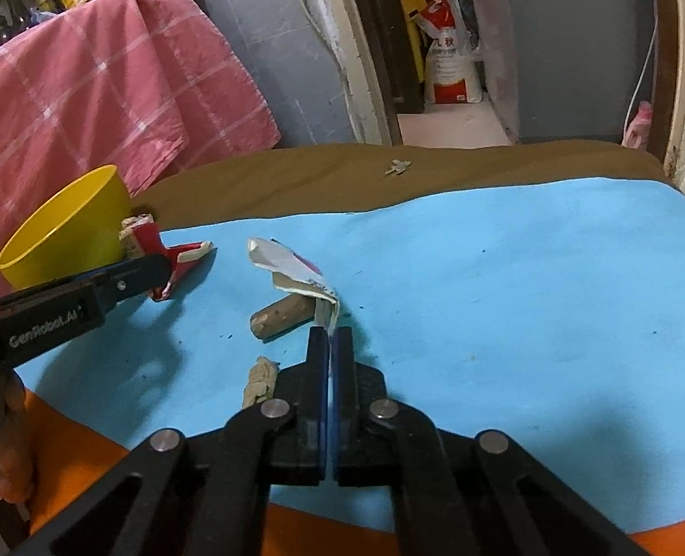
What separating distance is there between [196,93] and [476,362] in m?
0.542

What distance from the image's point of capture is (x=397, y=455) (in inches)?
2.66

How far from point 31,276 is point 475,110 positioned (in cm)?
147.9

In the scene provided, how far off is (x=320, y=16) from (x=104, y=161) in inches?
16.76

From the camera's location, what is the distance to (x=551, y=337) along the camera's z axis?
0.333ft

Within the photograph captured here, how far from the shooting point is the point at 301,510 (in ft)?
0.320

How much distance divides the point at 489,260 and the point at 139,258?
172 millimetres

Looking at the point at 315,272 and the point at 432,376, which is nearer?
the point at 432,376

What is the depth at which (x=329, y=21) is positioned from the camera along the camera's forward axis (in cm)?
48.6

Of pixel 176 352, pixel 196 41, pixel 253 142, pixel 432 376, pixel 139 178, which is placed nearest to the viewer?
pixel 432 376

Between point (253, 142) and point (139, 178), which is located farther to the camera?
point (253, 142)

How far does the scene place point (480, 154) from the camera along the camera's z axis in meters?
0.182

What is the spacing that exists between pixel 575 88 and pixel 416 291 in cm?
101.0

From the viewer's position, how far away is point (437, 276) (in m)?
0.142

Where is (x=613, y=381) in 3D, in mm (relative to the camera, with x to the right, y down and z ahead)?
(83, 33, 81)

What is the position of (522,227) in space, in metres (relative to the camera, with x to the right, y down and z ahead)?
(0.077, -0.020, 0.135)

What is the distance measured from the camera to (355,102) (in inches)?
23.73

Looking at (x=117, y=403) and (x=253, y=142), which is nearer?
(x=117, y=403)

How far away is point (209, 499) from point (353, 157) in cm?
20.6

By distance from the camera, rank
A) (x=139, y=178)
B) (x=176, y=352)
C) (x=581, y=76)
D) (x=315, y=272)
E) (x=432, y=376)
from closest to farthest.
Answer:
(x=432, y=376) < (x=315, y=272) < (x=176, y=352) < (x=139, y=178) < (x=581, y=76)

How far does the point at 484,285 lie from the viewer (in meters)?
0.128

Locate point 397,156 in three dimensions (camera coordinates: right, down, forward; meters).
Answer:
(0.034, -0.073, 0.201)

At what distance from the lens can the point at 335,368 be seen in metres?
0.102
